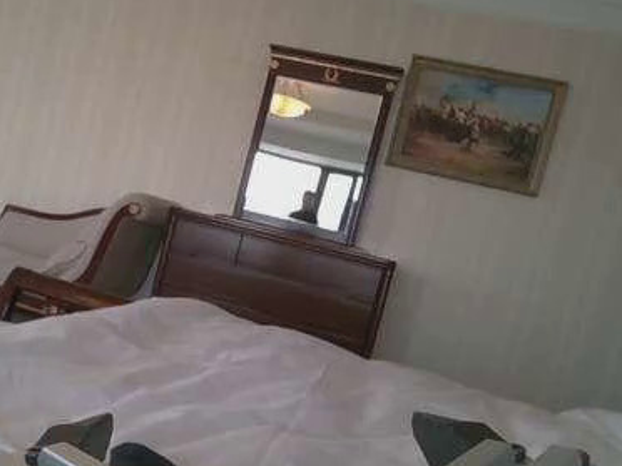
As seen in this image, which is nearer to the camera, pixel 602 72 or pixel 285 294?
pixel 285 294

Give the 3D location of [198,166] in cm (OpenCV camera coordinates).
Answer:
(-62.5, -36.9, 362.4)

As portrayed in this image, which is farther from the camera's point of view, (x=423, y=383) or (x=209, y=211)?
(x=209, y=211)

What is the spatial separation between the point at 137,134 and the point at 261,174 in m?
0.748

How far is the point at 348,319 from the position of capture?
10.101 feet

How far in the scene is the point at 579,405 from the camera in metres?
3.396

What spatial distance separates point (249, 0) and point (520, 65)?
1.442m

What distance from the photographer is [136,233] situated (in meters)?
3.080

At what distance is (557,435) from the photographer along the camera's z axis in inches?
50.34

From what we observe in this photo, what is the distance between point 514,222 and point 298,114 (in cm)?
123.0

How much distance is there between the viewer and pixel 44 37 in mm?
3726

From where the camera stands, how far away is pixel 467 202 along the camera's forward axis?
3.497m

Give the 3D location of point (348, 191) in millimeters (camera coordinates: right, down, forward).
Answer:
(187, -216, 3530)

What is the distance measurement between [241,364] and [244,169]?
2.522 meters

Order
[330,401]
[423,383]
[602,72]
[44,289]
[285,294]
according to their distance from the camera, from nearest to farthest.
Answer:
[330,401], [423,383], [44,289], [285,294], [602,72]

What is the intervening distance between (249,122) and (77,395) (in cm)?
297.1

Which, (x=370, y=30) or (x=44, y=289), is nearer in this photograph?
(x=44, y=289)

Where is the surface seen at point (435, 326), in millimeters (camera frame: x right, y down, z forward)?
(632, 484, 3481)

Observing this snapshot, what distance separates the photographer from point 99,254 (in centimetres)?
295.9

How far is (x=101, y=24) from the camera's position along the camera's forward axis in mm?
3704

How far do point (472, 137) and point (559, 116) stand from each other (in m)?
0.420

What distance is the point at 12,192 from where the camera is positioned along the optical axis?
3703 mm

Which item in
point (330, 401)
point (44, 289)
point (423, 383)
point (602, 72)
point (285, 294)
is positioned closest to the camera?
point (330, 401)
